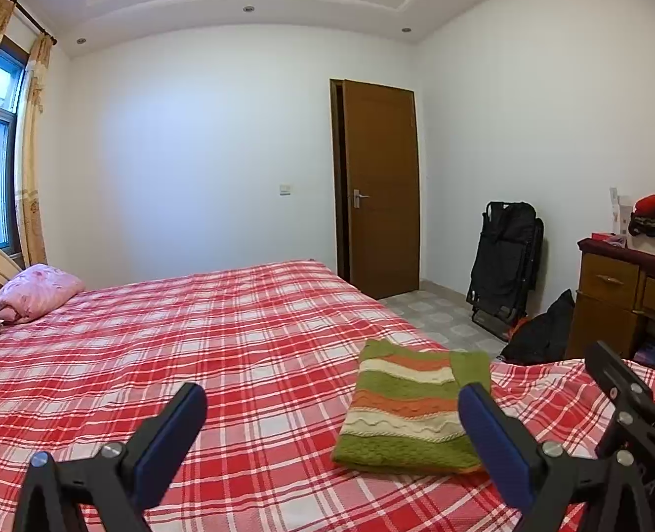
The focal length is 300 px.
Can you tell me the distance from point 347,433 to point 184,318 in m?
0.704

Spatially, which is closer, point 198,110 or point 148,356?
point 148,356

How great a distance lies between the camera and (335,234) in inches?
105.80

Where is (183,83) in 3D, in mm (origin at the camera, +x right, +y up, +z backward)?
(-1186, 1563, -1978)

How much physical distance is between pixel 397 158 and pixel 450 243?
36.71 inches

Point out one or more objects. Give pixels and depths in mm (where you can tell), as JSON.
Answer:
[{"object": "red plaid bed", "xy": [241, 337], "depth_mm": 718}, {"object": "folded black chair", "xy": [505, 268], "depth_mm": 1778}, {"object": "brown door", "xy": [379, 189], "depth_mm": 2648}, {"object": "small knitted sweater", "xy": [411, 408], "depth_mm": 368}, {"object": "pink pillow", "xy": [38, 290]}]

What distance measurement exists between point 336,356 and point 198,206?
203.9cm

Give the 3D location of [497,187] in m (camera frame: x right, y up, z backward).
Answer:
(1.276, 0.629, -1.985)

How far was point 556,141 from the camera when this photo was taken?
4.572 feet

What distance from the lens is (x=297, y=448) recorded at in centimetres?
35.5

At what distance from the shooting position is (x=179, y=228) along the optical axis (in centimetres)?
218.7

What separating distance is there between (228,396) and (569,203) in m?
1.998

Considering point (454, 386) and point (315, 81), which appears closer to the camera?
point (454, 386)

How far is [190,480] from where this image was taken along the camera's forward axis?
28.3 cm

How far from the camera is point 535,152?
1578 mm

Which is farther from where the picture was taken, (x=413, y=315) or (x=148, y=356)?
(x=413, y=315)

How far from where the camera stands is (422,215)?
2.909 metres

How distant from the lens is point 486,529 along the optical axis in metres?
0.196
